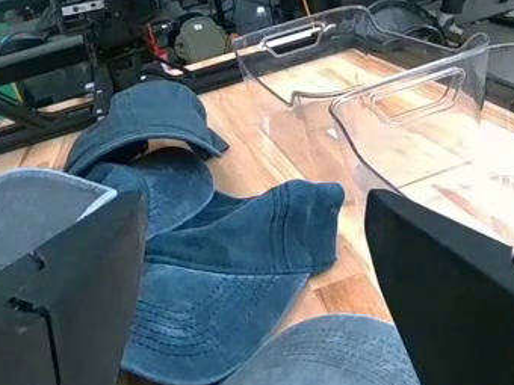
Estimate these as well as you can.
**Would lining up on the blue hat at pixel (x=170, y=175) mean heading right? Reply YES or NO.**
NO

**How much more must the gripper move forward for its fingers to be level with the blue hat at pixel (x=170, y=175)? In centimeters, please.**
28.9 cm or so.

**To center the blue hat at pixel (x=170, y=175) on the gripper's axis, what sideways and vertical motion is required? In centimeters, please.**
It's 5.3 cm left and 13.7 cm down in the gripper's frame.

